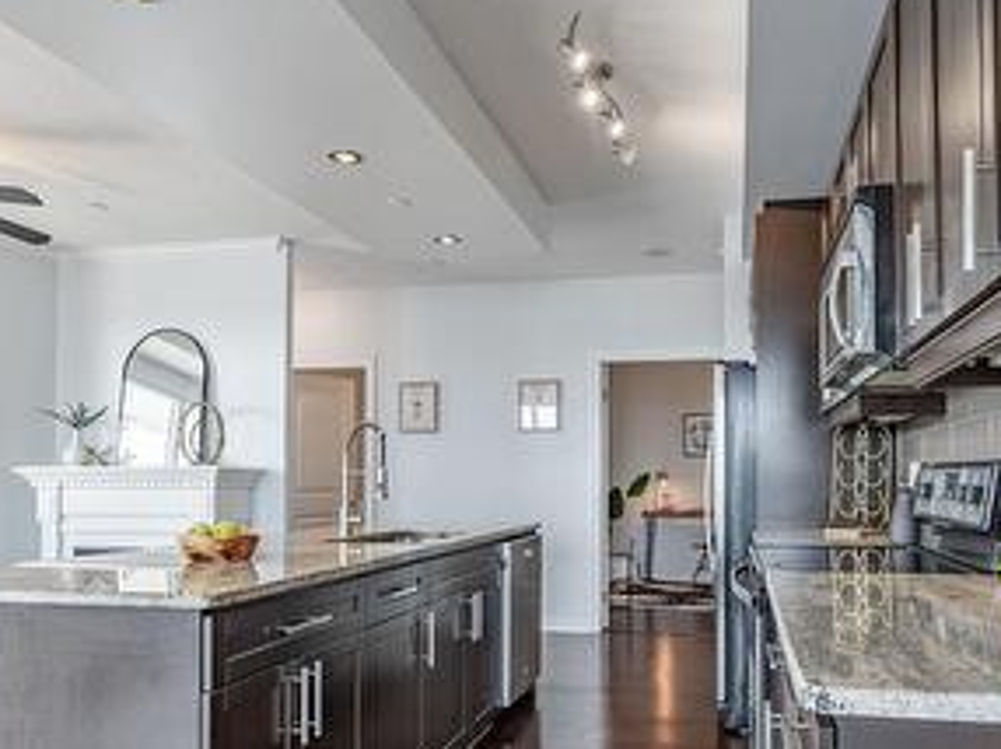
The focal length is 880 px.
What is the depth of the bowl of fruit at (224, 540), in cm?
252.5
